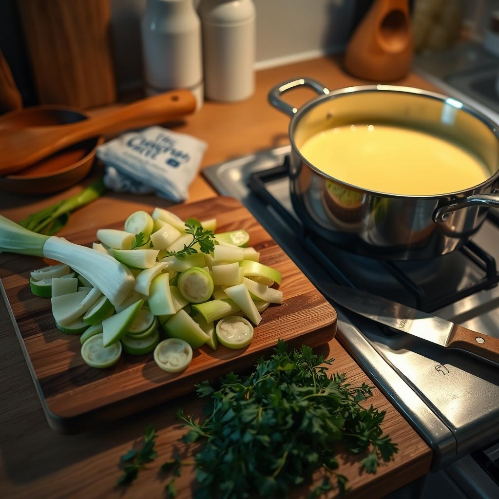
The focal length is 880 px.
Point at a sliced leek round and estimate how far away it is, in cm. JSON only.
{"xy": [100, 352], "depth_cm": 77.4}
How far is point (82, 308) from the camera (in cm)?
80.2
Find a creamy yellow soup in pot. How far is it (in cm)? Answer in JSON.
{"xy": [393, 161], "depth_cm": 96.0}
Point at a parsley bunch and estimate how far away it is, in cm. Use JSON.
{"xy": [196, 238], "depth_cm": 83.5}
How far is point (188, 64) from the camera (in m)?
1.11
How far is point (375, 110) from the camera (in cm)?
101.0
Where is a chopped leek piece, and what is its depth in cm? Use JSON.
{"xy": [216, 309], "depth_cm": 80.0}
